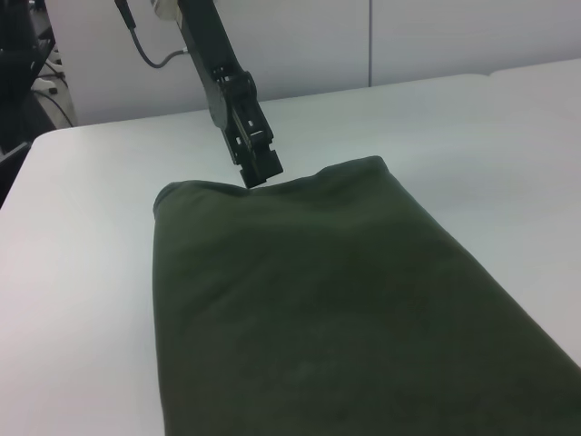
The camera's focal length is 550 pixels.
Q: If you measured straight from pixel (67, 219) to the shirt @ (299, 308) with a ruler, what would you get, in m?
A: 0.247
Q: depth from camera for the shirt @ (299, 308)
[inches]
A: 13.6
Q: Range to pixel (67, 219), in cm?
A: 47.9
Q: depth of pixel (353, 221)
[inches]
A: 16.7
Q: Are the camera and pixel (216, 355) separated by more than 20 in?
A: No
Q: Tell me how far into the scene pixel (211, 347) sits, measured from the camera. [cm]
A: 31.3
